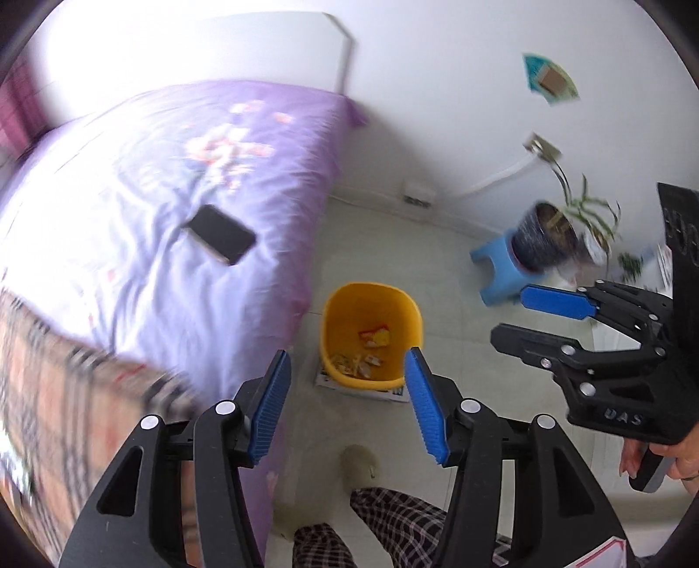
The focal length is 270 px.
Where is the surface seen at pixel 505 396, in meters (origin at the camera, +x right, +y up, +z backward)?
(0.646, -0.446, -0.898)

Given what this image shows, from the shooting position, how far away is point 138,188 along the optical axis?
490 mm

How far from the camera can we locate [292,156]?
0.545m

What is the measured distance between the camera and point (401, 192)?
1.071 m

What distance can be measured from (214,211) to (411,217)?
0.917 m

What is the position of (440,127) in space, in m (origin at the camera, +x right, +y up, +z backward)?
(0.312, 0.542, -0.756)

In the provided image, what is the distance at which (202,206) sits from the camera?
481mm

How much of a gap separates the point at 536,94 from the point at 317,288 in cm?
104.1

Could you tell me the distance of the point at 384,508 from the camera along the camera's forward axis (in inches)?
18.58

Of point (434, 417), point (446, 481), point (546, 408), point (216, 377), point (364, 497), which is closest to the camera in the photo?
point (434, 417)

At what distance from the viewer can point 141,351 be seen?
0.350m

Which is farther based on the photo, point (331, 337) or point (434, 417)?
point (331, 337)

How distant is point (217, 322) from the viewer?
38.4 cm

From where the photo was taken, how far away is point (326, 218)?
110.5cm

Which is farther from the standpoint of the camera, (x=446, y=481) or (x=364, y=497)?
(x=446, y=481)

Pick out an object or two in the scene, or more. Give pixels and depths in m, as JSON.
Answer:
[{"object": "bin", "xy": [345, 302], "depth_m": 0.631}, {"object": "dark plant pot", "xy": [544, 240], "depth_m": 0.722}, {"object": "blue stool", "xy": [496, 273], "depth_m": 0.979}, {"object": "bed", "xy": [175, 210], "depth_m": 0.471}, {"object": "dark phone", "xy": [219, 234], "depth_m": 0.456}, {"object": "purple bedspread", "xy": [144, 184], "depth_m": 0.496}]

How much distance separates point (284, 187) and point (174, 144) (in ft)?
1.335

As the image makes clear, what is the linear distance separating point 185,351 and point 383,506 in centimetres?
56.6
